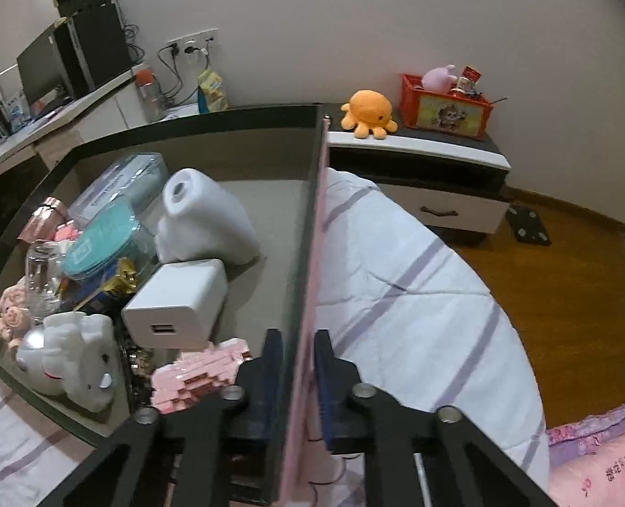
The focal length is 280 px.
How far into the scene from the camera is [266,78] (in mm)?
1004

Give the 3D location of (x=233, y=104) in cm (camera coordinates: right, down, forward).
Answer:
(-34.2, -67.1, 110.7)

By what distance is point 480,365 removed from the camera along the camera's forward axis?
122 millimetres

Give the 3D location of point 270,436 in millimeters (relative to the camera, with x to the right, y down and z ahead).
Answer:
(-11, 50, 65)

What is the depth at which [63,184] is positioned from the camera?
20.8 cm

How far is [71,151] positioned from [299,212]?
0.267 metres

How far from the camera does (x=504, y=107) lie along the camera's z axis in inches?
36.39

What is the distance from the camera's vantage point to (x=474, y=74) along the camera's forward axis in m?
0.828

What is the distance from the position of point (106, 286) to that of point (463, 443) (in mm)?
176

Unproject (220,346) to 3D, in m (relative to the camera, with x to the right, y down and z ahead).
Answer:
(-0.040, 0.041, 0.115)

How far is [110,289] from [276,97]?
3.841 feet

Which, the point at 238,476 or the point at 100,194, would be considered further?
the point at 100,194

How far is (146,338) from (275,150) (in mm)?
166

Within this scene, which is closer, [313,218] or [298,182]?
[313,218]

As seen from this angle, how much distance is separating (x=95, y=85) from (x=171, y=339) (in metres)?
1.174

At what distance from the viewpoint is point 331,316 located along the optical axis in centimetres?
14.6

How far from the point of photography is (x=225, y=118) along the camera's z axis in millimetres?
203

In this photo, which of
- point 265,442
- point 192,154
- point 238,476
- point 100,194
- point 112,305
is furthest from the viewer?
point 192,154

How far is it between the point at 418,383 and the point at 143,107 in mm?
1348

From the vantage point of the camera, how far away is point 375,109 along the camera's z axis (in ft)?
2.654

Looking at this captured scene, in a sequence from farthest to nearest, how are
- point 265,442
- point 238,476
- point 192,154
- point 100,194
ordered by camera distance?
point 192,154, point 100,194, point 238,476, point 265,442

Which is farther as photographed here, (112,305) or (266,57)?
(266,57)

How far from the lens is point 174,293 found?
0.115m
